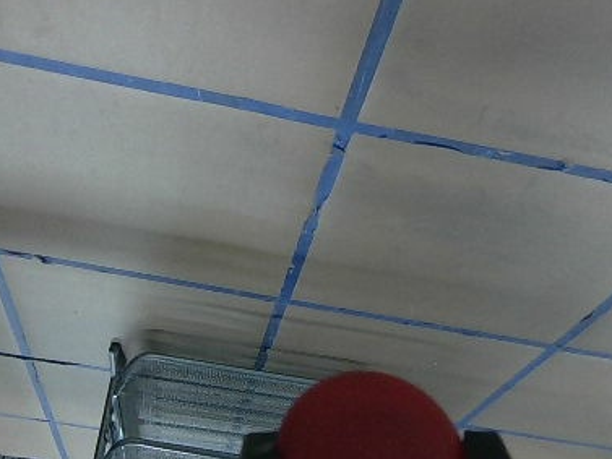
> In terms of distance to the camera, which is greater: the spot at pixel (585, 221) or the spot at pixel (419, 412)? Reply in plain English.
The spot at pixel (585, 221) is the farther one.
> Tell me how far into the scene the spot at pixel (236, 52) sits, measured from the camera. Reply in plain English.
Somewhere near 38.9 centimeters.
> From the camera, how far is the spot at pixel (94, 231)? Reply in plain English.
56.2 centimeters.
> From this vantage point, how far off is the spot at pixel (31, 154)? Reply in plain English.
Maybe 48.6 centimeters.
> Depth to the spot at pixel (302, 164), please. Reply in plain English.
Looks like 46.4 centimeters.
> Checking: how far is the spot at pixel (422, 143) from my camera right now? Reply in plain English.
Depth: 43.7 centimeters.
